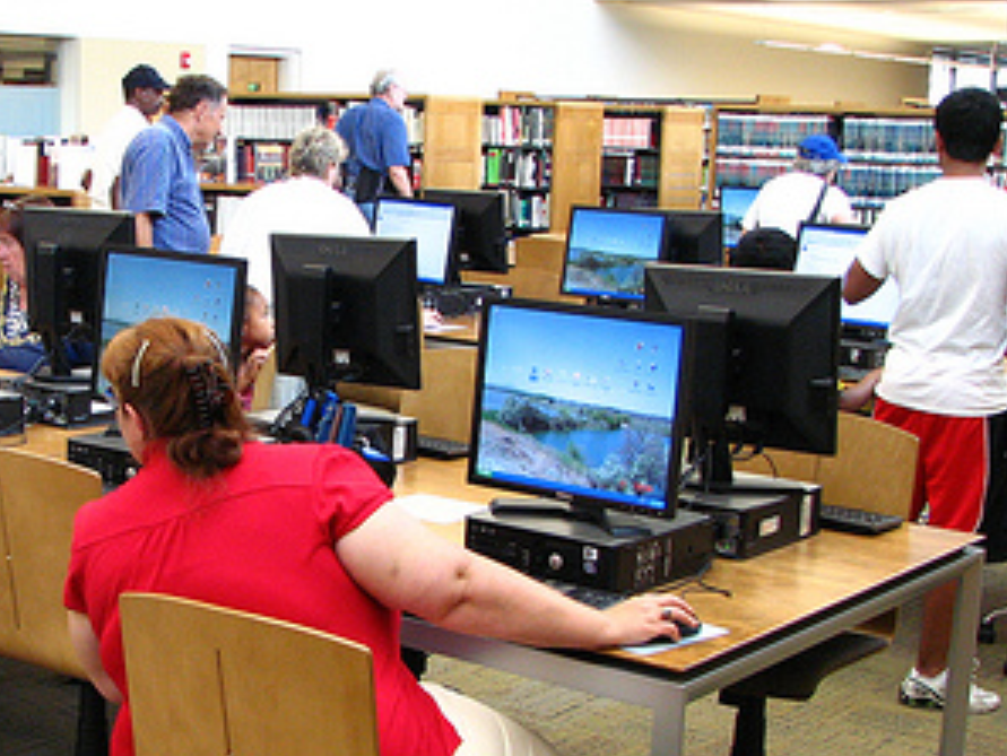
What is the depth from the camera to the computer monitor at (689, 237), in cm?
680.5
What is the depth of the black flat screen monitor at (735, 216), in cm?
908.6
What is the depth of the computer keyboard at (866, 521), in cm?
326.8
